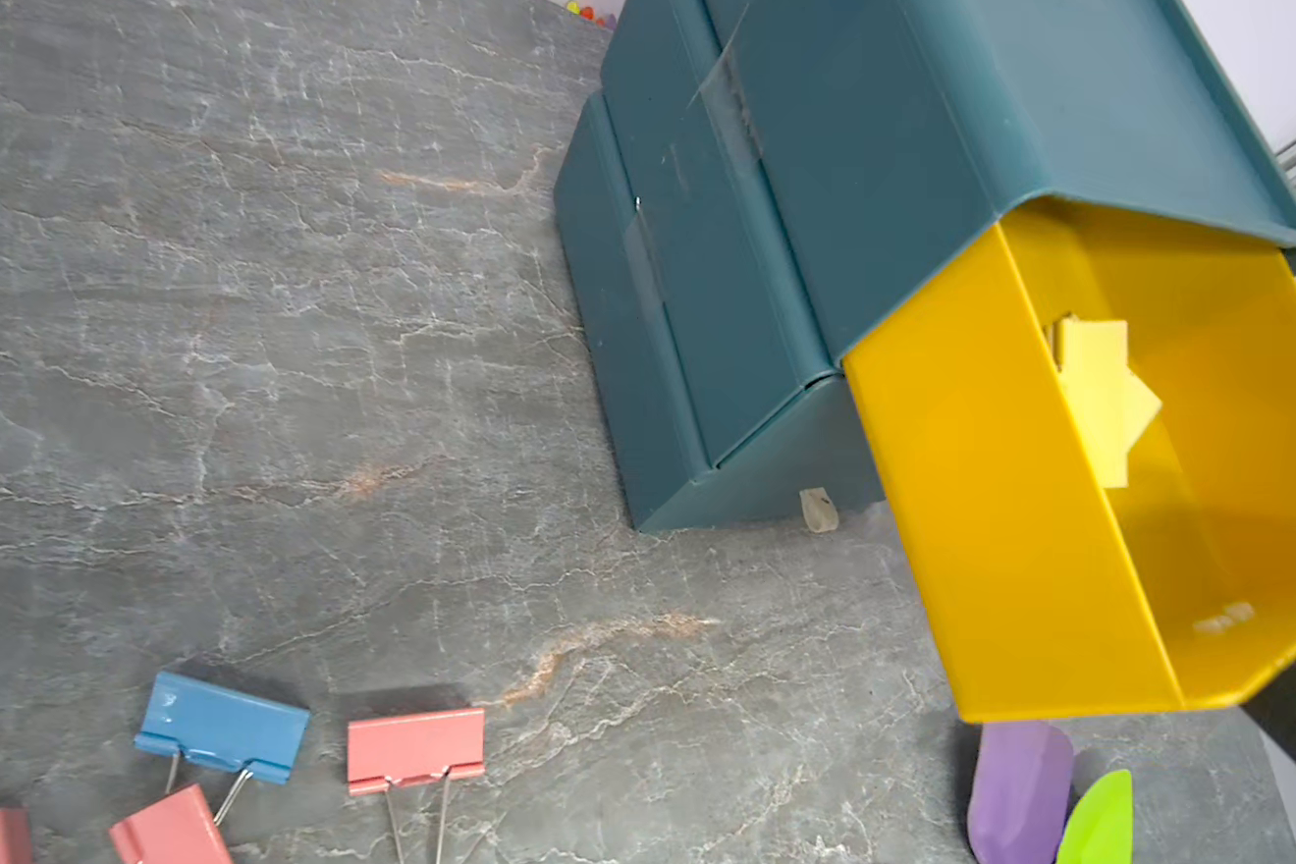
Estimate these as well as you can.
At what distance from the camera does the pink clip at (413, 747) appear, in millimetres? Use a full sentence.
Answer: The distance between the lens and the pink clip at (413, 747) is 256 mm.
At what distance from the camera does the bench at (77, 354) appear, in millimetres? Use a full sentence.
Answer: The distance between the lens and the bench at (77, 354) is 266 mm.
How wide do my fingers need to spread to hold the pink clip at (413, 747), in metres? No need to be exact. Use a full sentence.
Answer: The real width of the pink clip at (413, 747) is roughly 0.03 m.
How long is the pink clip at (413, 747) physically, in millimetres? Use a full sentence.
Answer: At full length, the pink clip at (413, 747) measures close to 51 mm.
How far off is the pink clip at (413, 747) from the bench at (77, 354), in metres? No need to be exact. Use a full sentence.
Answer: The pink clip at (413, 747) lies at a distance from the bench at (77, 354) of about 0.20 m.
